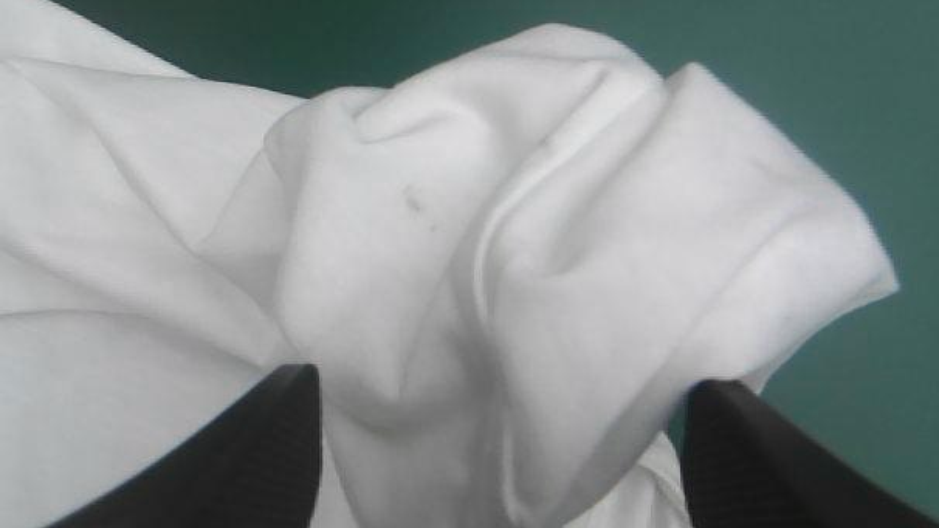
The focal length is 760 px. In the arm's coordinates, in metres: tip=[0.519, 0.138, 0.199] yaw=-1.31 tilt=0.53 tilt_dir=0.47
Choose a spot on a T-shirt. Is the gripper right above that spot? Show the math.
T-shirt: pixel (541, 242)
Going straight down, the gripper lands at: (502, 422)
Gap right in the picture ≈ 0.007 m
Gap up in the picture ≈ 0.028 m
Picture right, in the arm's axes = (cos(yaw), sin(yaw)) = (cos(-1.31), sin(-1.31)) = (0.258, -0.966)
Picture up, in the arm's axes = (-sin(yaw), cos(yaw)) = (0.966, 0.258)
Move = gap right * picture right + gap up * picture up = 0.007 * (0.258, -0.966) + 0.028 * (0.966, 0.258) = (0.029, 0.000) m
Goal = tip + move = (0.519, 0.138) + (0.029, 0.000) = (0.548, 0.138) m
Distance to move = sqrt(0.029^2 + 0.000^2) = 0.029 m
Lined up (within 0.02 m)? 0.029 >= 0.02, so no
